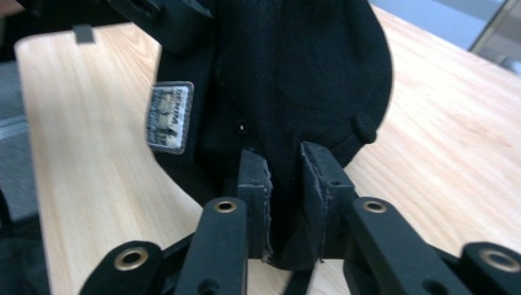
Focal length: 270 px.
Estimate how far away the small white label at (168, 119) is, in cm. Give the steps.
Physical size ≈ 2.9 cm
Edge pixels: (164, 151), (173, 82)
Apparent size = √((173 − 164)² + (151 − 82)²) = 70 px
Depth = focal length × physical size / apparent size = 270 × 2.9 / 70 = 11.2 cm
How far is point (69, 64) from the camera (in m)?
0.305
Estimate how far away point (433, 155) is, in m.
0.259
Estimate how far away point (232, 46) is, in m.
0.093
